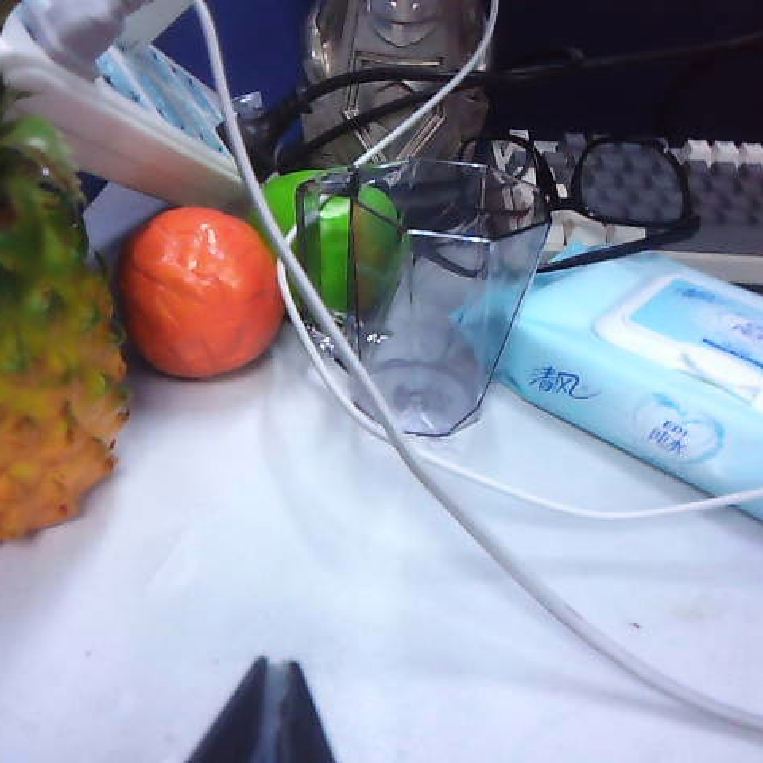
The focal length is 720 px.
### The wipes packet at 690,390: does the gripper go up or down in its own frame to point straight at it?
down

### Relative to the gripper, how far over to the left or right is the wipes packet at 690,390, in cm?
14.7 cm right

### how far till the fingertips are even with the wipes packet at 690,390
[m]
0.193 m

